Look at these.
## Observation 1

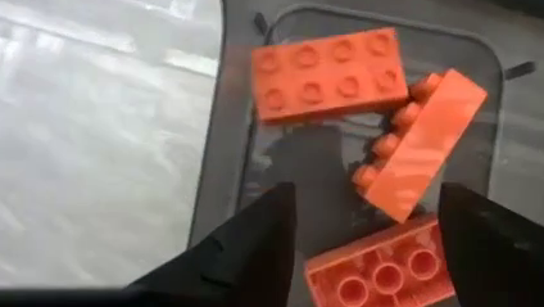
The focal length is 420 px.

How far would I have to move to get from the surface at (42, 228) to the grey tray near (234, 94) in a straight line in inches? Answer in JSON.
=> {"estimate_in": 4.4}
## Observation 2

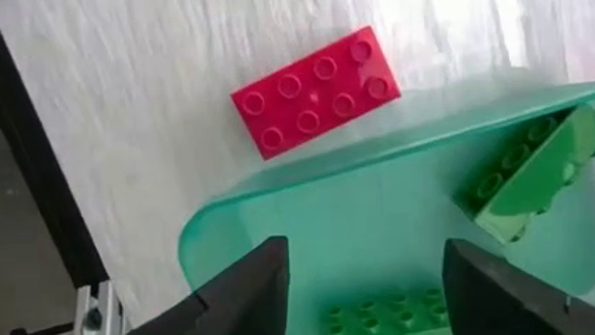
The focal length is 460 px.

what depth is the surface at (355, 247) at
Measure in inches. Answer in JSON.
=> {"estimate_in": 8.9}
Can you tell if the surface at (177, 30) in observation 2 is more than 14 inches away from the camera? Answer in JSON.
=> {"estimate": false}
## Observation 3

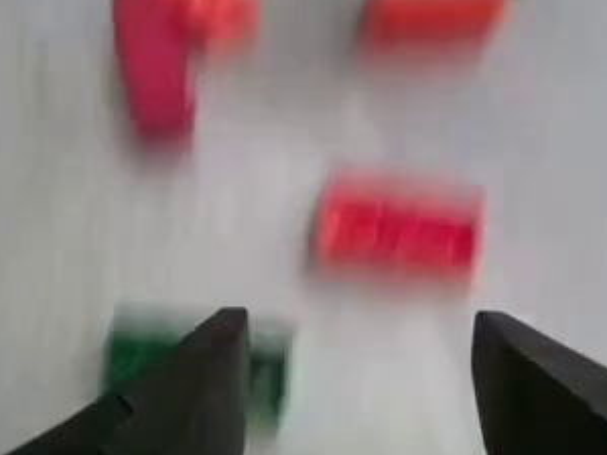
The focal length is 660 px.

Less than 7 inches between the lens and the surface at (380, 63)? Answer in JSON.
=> {"estimate": false}
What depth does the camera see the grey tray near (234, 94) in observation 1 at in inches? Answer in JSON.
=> {"estimate_in": 8.2}
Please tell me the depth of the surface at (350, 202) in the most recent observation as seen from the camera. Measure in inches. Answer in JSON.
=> {"estimate_in": 10.2}
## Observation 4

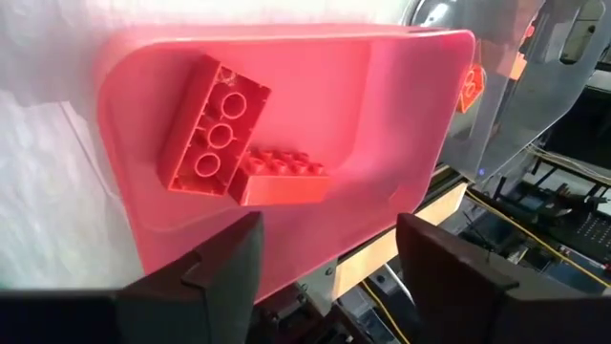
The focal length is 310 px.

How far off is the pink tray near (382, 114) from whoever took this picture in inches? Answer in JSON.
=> {"estimate_in": 9.5}
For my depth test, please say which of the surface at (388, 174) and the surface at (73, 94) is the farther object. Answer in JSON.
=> {"estimate": "surface at (388, 174)"}
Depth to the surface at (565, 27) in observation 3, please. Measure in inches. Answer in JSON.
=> {"estimate_in": 13.0}
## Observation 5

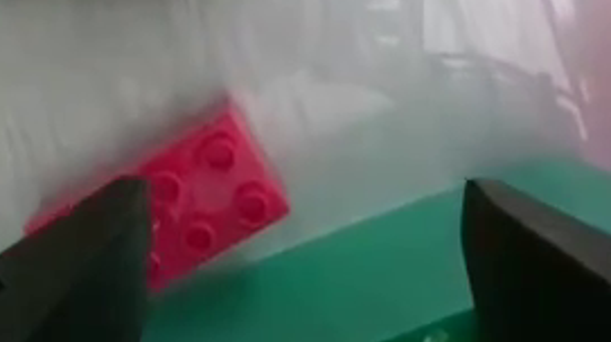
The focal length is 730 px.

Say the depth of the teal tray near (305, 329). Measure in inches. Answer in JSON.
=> {"estimate_in": 6.7}
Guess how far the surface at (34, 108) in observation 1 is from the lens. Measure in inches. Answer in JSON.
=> {"estimate_in": 8.5}
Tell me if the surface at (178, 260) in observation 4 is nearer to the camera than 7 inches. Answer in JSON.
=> {"estimate": true}
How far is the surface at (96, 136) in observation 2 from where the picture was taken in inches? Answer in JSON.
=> {"estimate_in": 8.7}
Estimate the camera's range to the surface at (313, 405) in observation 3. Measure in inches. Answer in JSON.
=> {"estimate_in": 9.9}
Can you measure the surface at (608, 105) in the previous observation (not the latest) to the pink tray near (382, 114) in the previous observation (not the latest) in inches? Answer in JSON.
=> {"estimate_in": 78.8}
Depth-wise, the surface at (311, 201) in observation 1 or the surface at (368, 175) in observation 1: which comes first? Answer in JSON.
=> {"estimate": "surface at (368, 175) in observation 1"}
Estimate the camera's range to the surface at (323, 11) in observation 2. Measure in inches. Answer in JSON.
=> {"estimate_in": 7.9}
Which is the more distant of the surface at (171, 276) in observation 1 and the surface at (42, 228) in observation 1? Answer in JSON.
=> {"estimate": "surface at (42, 228) in observation 1"}
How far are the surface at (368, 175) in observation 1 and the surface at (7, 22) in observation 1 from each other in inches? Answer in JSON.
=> {"estimate_in": 7.5}
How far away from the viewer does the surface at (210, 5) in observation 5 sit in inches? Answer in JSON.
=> {"estimate_in": 7.7}
